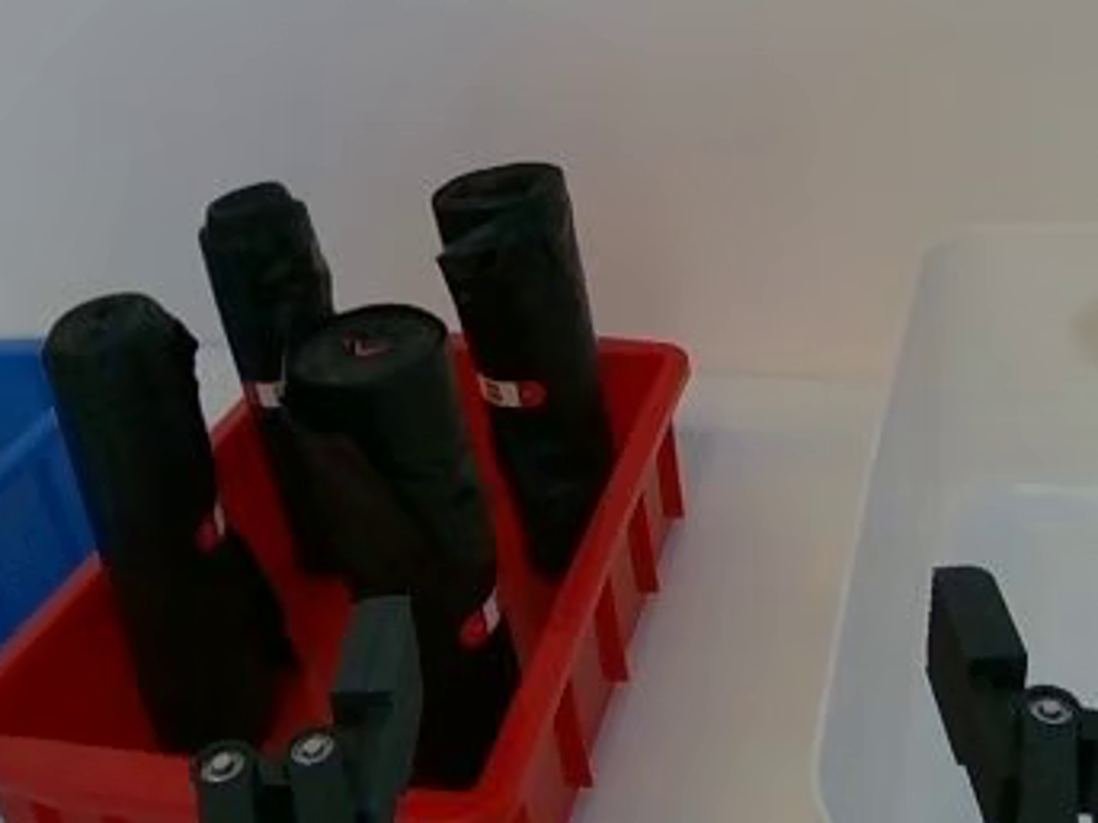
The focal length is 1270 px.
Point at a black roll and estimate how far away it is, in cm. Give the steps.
Pixel: (504, 219)
Opposite edges: (481, 379), (598, 357)
Size in pixels = sqrt((598 - 481)^2 + (379 - 357)^2) = 119 px
Physical size: about 4.3 cm
Distance from the camera = focal length * physical size / size in pixels = 1270 * 4.3 / 119 = 45.9 cm
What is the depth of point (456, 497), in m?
0.350
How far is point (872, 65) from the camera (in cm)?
54.1
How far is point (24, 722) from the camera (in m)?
0.379
